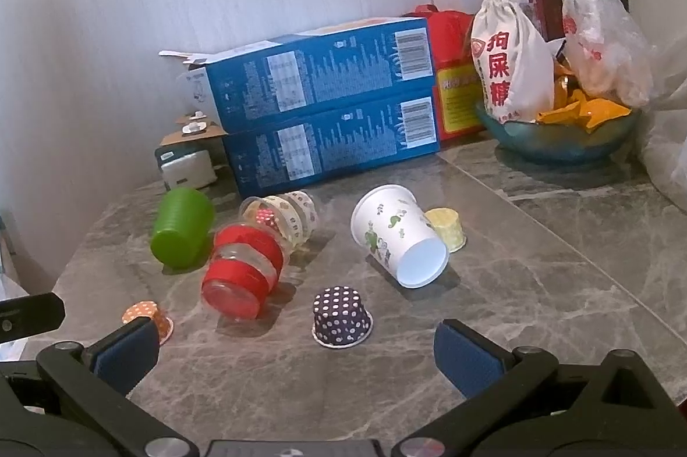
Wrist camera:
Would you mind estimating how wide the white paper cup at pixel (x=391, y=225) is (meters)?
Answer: 0.056 m
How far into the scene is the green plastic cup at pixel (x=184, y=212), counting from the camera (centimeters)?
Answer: 49.1 cm
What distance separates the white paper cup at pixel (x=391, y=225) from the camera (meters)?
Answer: 0.357 m
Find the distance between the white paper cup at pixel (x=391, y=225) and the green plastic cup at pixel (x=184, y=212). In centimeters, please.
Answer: 24.7 cm
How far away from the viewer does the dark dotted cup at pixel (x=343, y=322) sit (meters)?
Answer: 0.316 m
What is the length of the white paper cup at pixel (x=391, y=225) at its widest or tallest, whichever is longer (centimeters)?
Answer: 9.7 cm
